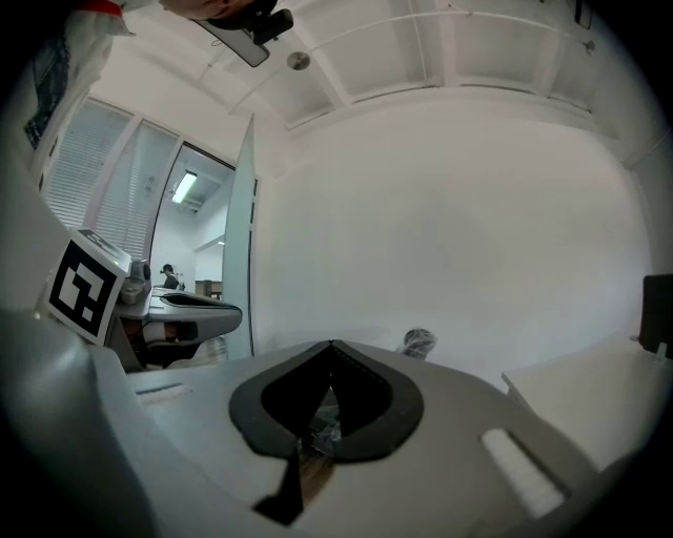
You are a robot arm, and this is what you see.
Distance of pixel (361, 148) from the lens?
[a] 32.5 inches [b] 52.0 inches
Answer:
[b]
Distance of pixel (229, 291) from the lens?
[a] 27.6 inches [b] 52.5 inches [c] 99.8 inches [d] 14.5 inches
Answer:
[a]
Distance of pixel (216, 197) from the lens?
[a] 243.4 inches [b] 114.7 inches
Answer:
[b]
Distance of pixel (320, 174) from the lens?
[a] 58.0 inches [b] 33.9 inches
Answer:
[a]
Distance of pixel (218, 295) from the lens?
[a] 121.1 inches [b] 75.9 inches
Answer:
[a]
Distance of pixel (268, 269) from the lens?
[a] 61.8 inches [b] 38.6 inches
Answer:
[a]
